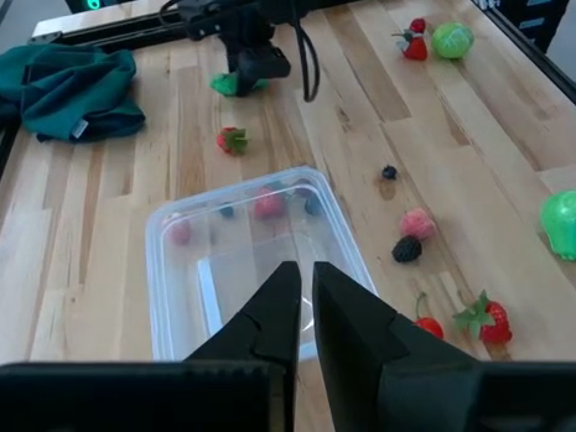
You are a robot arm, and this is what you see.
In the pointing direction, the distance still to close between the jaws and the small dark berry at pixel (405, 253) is 24.4 cm.
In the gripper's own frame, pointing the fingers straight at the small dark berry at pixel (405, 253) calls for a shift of 11.1 cm to the right and 10.8 cm down.
